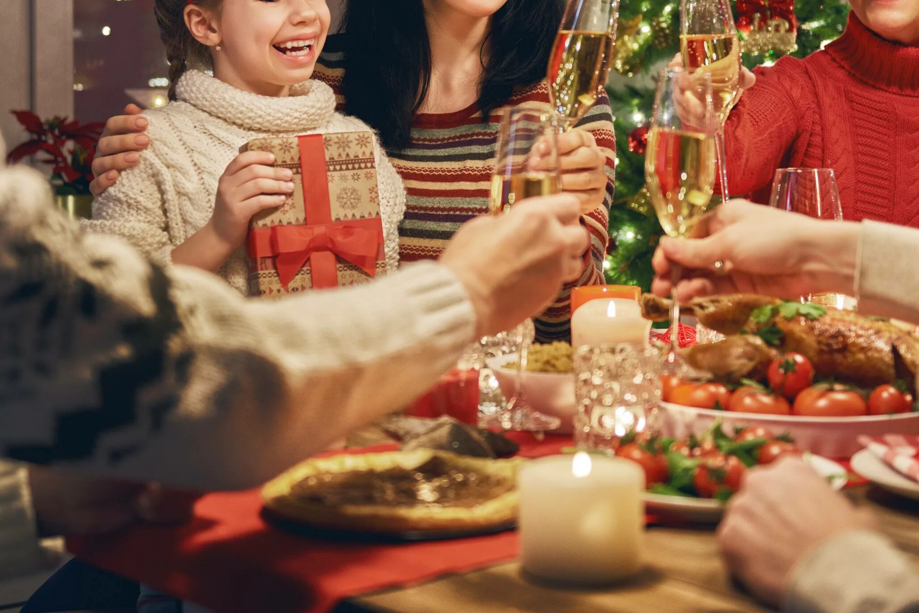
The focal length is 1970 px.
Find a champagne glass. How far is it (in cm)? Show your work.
Pixel: (505, 193)
Opposite edges: (523, 429), (526, 102)
Size in pixels = √((526 - 523)² + (429 - 102)²) = 327 px
Real size ≈ 23.9 cm
Depth = focal length × real size / size in pixels = 1970 × 23.9 / 327 = 144.0 cm
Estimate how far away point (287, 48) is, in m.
2.027
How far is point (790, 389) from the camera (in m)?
1.441
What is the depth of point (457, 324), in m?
1.269
